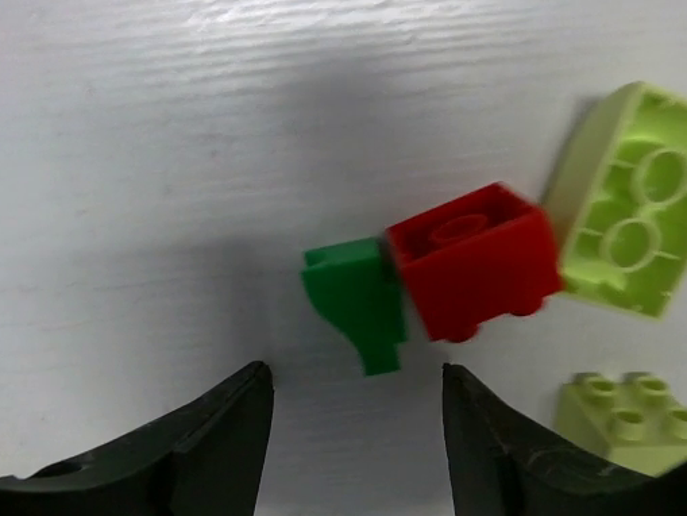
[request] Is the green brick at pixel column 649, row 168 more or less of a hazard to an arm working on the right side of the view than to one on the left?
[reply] more
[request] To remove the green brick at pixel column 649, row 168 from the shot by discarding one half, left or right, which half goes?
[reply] right
